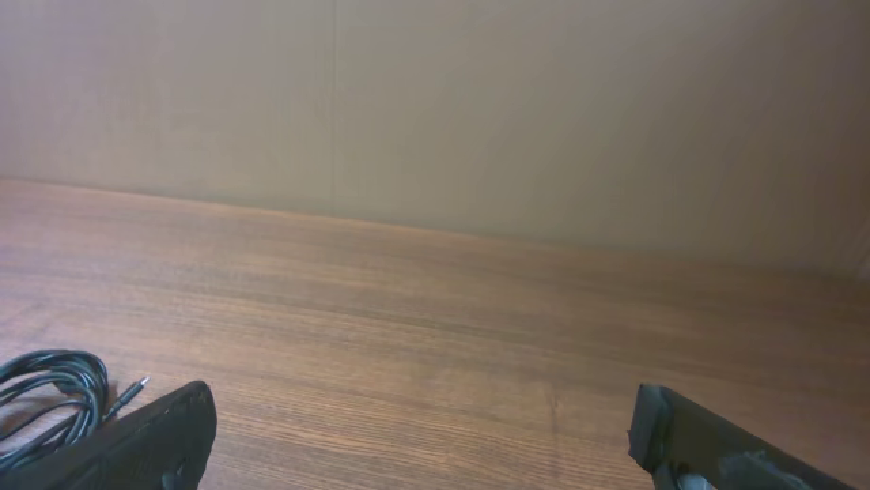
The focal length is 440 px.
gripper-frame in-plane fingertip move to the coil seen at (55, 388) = left 27.9 cm / down 16.0 cm
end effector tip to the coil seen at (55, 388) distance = 36.7 cm
